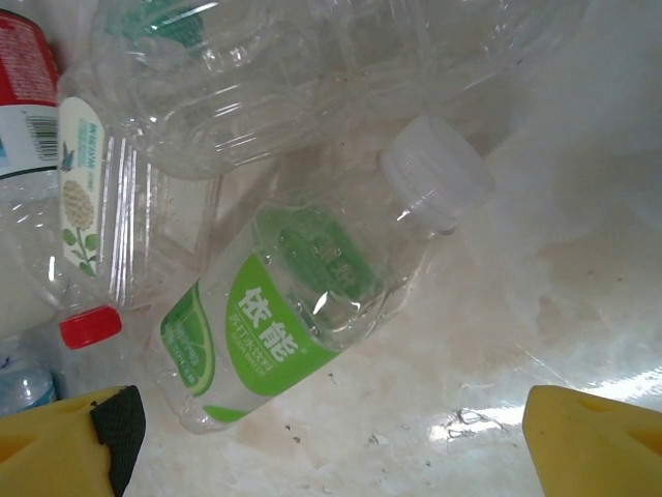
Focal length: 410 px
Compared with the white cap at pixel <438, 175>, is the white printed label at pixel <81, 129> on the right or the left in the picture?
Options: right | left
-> left
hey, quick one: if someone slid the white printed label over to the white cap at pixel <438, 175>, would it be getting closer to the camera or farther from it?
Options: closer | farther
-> closer
